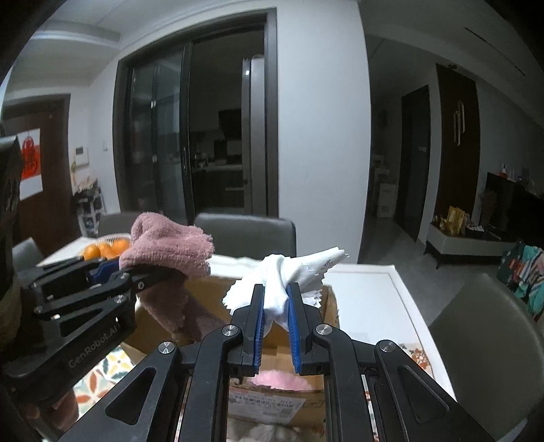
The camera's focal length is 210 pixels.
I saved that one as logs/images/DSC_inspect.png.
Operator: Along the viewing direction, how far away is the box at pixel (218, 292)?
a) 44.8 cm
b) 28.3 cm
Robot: b)
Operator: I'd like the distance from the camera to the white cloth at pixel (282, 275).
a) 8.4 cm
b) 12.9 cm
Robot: b)
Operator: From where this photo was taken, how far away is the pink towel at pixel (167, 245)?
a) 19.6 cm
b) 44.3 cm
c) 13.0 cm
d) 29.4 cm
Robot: c)
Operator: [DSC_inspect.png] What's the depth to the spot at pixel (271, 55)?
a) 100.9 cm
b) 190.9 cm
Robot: a)
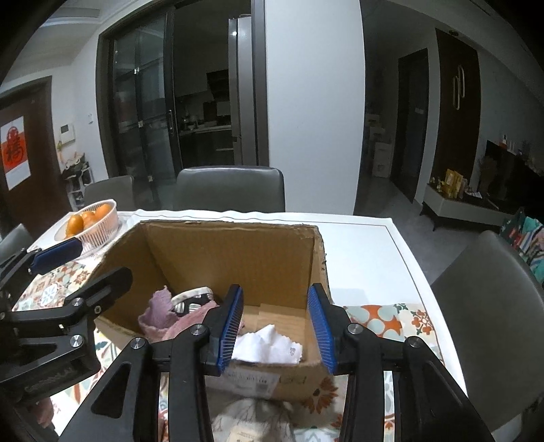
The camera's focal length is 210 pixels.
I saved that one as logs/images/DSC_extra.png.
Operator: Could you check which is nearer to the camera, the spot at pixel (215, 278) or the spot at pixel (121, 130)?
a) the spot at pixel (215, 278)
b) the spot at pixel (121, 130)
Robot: a)
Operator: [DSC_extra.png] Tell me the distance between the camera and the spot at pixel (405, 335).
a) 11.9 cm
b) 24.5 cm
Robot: b)
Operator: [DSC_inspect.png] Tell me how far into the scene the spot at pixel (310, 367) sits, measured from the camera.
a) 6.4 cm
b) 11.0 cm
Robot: a)
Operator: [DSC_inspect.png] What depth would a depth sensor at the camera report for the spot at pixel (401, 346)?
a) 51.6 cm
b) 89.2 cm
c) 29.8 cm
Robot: c)
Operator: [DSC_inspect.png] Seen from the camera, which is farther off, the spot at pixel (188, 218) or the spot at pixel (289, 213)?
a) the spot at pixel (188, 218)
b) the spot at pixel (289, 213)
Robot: a)
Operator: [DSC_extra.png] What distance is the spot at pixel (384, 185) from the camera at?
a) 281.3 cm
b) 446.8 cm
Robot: a)
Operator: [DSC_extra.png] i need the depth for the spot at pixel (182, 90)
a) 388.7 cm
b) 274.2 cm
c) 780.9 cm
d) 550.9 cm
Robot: b)
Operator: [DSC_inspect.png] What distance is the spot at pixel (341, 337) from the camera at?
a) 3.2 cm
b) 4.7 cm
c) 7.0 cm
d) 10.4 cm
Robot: c)
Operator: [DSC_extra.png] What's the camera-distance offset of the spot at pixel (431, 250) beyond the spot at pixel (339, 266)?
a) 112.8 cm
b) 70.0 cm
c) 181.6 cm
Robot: a)
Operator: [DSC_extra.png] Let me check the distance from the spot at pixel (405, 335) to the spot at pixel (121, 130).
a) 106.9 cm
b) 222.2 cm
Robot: b)
